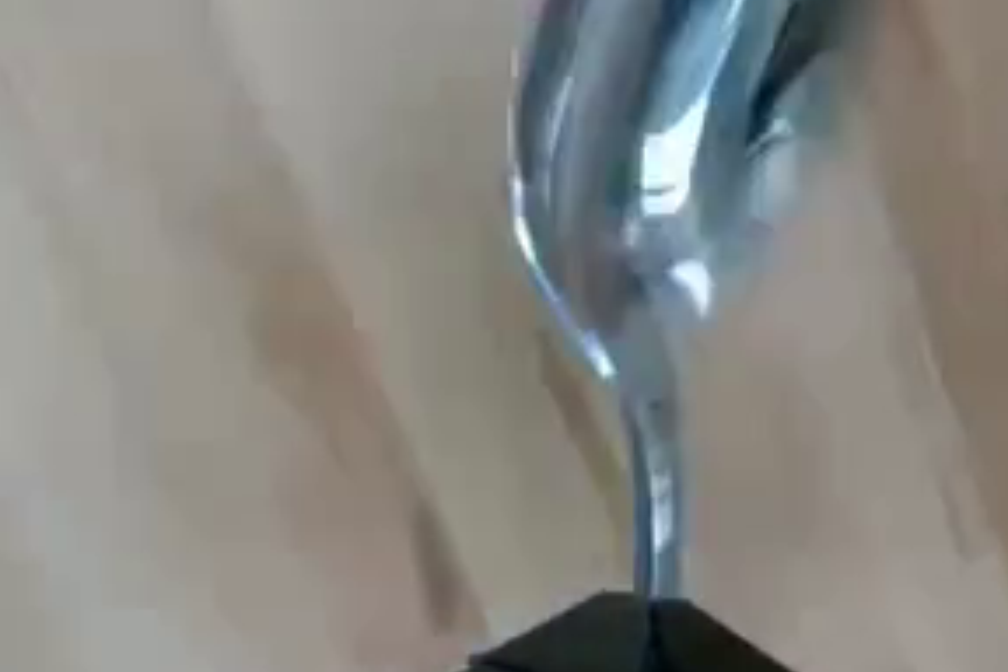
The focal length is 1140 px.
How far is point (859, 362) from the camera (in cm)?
12.6
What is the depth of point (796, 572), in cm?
13.3
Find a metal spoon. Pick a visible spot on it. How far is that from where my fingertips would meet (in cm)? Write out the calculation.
Where the fingertips would meet: at (654, 650), depth ≈ 10.9 cm
Metal spoon: at (663, 68), depth ≈ 11.6 cm
Ahead = object depth - fingertip depth = 11.6 - 10.9 = 0.7 cm
Right of the fingertips ≈ 0.2 cm
Down from the fingertips ≈ -5.8 cm
Straight-line distance = √(ahead² + right² + down²) = √(0.7² + 0.2² + (-5.8)²) = 5.8 cm
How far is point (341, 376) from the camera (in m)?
0.126
